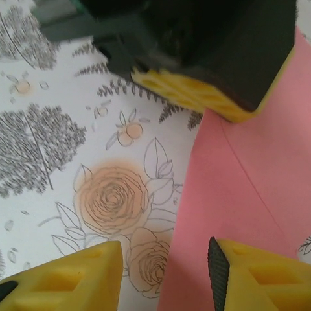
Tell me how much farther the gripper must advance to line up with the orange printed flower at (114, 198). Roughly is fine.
0.05 m
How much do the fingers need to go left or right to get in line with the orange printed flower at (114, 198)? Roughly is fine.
0.03 m to the left
